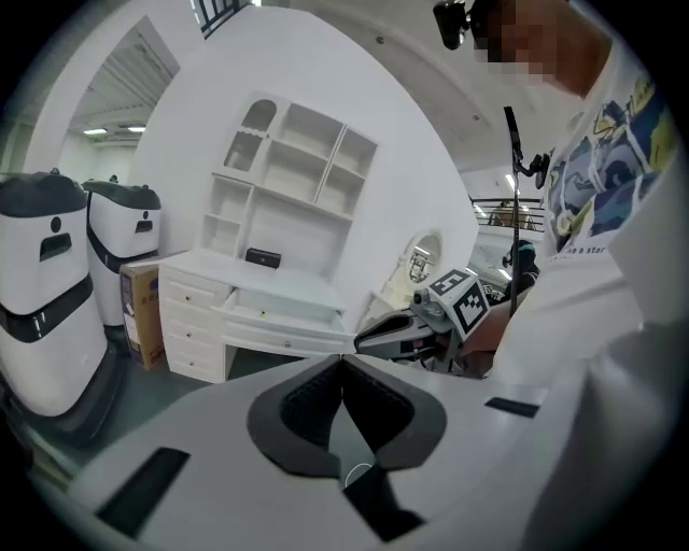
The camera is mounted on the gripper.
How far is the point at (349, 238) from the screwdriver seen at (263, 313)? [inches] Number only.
29
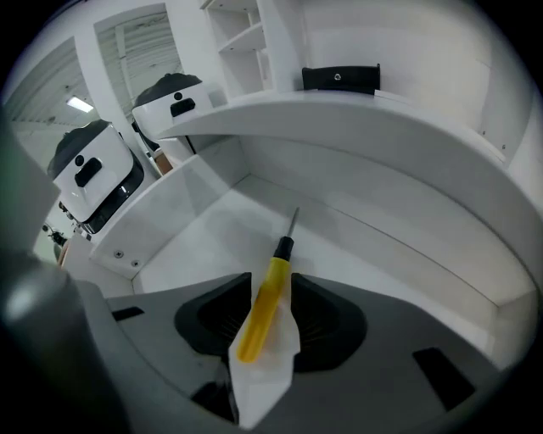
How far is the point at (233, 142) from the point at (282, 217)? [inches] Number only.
6
